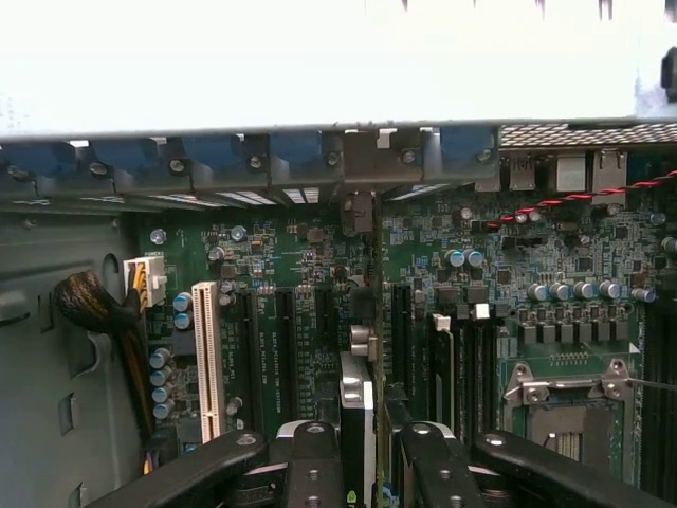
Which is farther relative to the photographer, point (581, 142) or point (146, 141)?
point (581, 142)

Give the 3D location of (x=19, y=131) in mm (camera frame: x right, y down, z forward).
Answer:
(-52, -21, 67)

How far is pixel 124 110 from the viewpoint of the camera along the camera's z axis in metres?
0.068

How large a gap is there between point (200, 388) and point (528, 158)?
0.200 meters

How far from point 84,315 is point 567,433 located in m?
0.251

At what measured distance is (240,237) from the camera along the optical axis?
0.218 metres

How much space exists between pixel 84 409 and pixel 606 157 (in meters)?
0.259

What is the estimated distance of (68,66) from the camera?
0.067 metres

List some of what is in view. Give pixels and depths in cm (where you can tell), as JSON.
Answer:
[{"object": "green motherboard", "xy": [307, 319], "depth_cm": 22.4}, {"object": "gpu", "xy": [379, 319]}]

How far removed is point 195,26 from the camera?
0.067 meters

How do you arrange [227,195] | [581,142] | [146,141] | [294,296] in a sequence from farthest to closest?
[294,296] > [581,142] > [227,195] > [146,141]

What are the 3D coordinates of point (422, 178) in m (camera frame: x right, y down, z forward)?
(0.023, -0.022, 0.114)

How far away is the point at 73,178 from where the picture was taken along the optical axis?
10.8cm

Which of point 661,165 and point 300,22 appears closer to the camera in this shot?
point 300,22

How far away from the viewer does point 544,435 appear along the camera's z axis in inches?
9.19

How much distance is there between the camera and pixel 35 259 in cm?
14.7

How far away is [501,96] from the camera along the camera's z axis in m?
0.070
